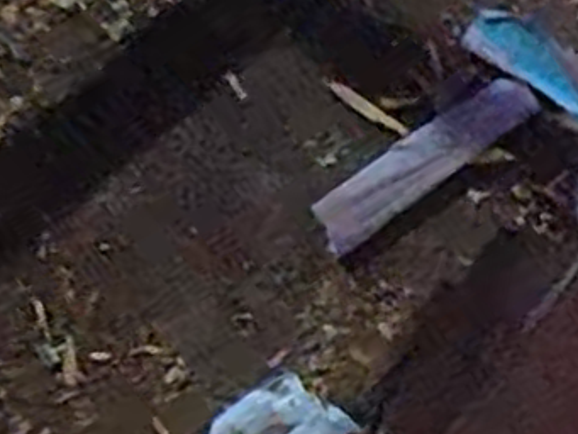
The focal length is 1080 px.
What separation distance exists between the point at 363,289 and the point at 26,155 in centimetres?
33.5

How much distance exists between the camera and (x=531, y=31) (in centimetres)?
101.6

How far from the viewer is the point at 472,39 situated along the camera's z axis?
1014mm

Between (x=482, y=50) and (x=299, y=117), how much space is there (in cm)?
18.6

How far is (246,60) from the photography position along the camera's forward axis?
1028mm

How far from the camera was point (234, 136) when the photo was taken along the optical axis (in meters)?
1.01

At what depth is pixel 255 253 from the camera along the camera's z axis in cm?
96.8

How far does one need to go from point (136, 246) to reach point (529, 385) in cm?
36.8

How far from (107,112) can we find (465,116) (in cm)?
33.3

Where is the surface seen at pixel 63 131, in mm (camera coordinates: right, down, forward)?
(-209, -80, 1016)

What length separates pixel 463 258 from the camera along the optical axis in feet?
3.12

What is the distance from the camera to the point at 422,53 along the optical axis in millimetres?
1015

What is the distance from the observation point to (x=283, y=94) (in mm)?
1016

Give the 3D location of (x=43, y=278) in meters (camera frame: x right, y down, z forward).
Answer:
(-0.218, 0.055, 0.976)

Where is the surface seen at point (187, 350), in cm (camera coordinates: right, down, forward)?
(-8.8, 11.6, 95.0)

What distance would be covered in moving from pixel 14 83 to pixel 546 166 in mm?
497

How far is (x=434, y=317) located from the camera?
3.086ft

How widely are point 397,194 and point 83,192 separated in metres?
0.29
